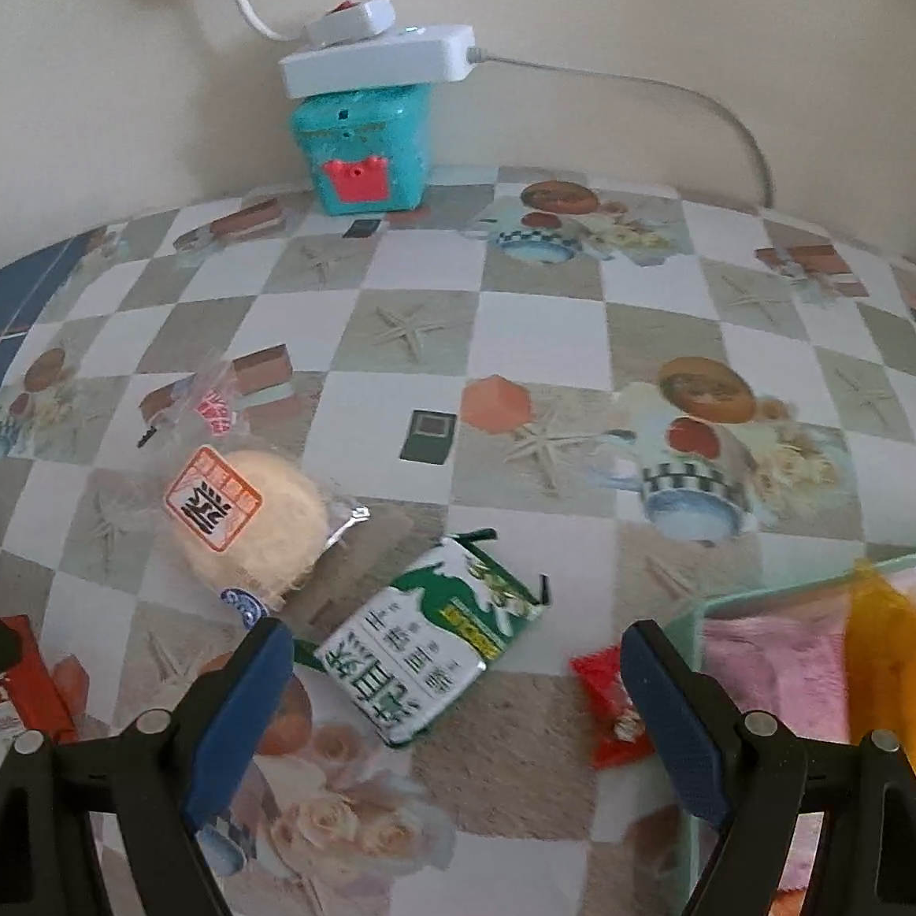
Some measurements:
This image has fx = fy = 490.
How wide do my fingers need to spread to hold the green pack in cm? Approx. 4.0 cm
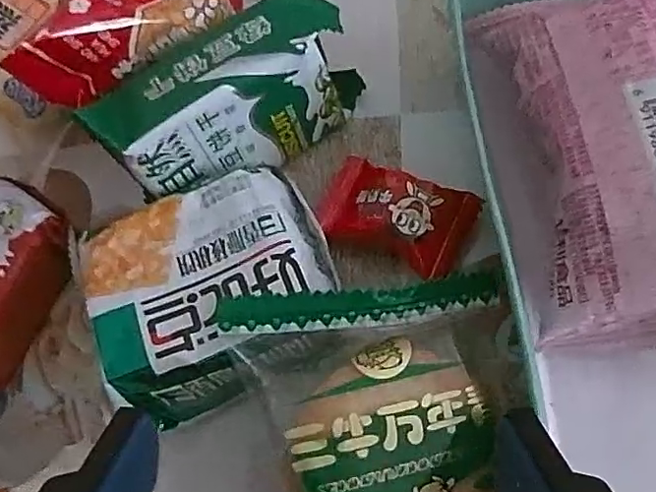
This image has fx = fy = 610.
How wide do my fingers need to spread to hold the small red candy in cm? Approx. 2.3 cm
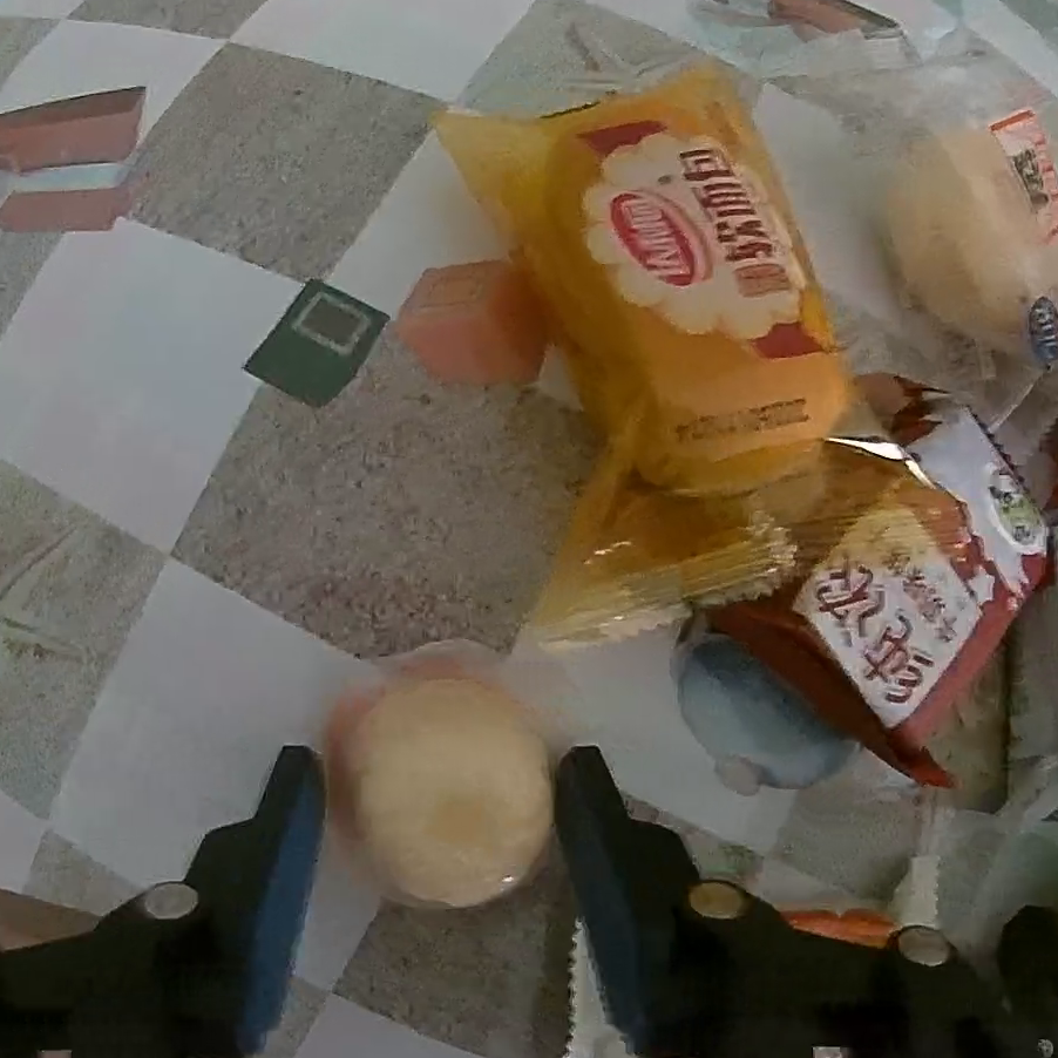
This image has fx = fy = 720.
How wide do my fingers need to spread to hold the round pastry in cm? Approx. 3.7 cm
